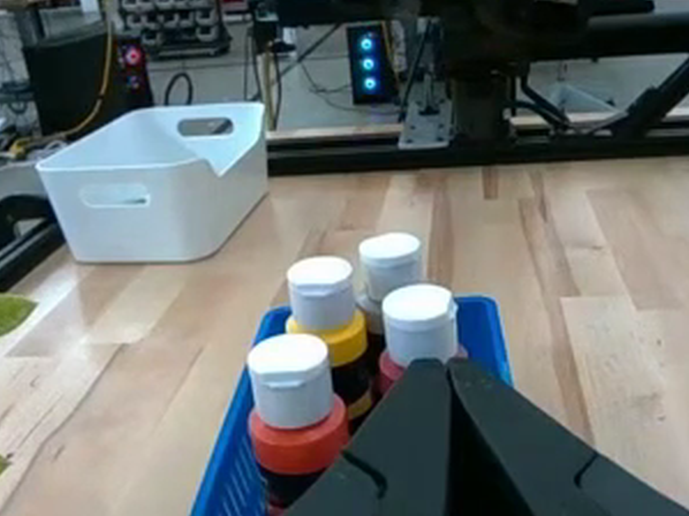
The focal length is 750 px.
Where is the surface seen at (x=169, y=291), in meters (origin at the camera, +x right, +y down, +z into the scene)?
(-0.126, 0.024, 0.546)

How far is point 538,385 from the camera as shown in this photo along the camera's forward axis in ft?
1.277

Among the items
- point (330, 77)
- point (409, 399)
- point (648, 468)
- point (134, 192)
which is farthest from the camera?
point (330, 77)

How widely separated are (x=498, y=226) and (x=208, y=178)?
0.229m

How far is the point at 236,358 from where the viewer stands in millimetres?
450

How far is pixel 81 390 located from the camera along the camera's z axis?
43.7 centimetres

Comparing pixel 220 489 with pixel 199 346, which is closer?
pixel 220 489

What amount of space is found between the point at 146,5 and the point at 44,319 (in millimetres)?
4831

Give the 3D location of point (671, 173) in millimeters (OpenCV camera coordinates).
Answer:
(294, -75, 656)

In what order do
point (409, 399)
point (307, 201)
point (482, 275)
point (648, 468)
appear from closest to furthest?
point (409, 399) < point (648, 468) < point (482, 275) < point (307, 201)

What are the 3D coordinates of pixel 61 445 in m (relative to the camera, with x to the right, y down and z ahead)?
(-0.146, 0.097, 0.390)

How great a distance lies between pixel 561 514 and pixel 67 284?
0.564 meters

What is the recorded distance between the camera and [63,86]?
14.834 feet

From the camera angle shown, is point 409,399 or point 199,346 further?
point 199,346

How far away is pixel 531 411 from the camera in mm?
85

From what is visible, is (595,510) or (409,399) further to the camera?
(409,399)

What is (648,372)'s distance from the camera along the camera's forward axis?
0.388 m

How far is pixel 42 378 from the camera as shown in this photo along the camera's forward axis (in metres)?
0.453

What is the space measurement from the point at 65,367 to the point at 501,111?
18.33 inches

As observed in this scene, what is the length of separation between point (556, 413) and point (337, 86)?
4.625 m

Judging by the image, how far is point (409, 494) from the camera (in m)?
0.066

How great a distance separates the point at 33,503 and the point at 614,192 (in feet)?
1.632

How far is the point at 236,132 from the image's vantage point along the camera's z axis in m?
0.726
